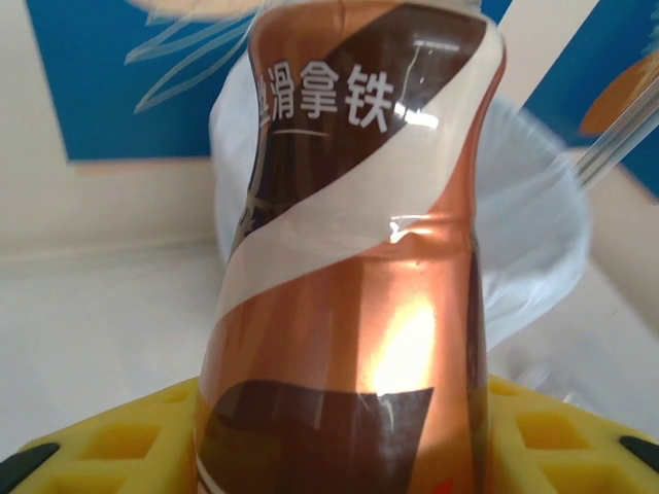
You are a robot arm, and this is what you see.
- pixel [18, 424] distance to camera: 34.5 centimeters
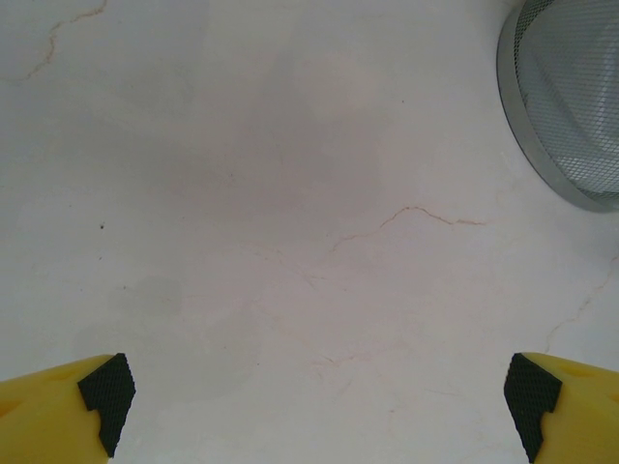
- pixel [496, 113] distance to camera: 30.6 centimeters
